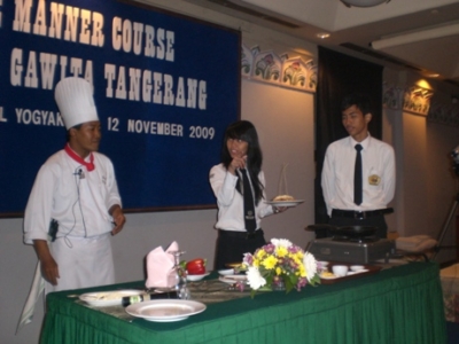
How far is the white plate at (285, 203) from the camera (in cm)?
295.0
